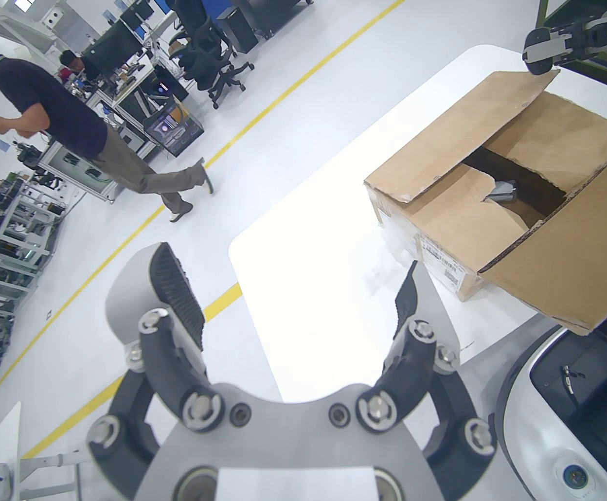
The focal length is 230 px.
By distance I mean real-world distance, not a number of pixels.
[request] Estimate the distance that separates the point at (156, 71) and the point at (378, 115).
[reply] About 11.2 ft.
[request] i need the depth for the point at (118, 60)
[reply] About 8.0 ft.
[request] What's the distance from my viewpoint to the point at (94, 59)?
[reply] About 7.2 ft.
